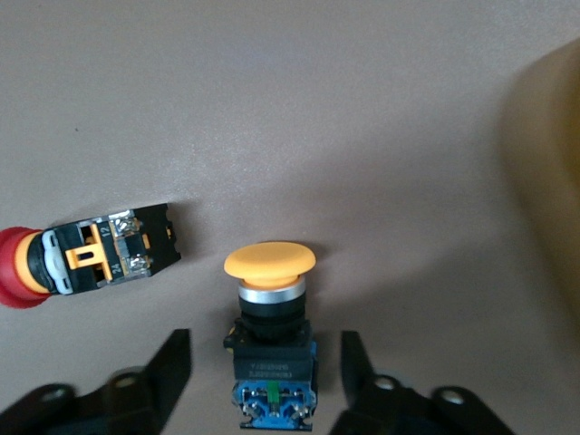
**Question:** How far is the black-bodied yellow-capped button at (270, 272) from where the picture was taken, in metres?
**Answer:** 0.144 metres

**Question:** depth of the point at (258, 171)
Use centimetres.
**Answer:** 16.9 centimetres

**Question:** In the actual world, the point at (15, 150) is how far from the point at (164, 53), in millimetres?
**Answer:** 95 millimetres

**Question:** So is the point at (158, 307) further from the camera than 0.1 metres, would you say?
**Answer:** yes

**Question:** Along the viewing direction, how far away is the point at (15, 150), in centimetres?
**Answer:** 18.2 centimetres

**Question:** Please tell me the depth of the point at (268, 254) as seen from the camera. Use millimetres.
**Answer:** 156 millimetres

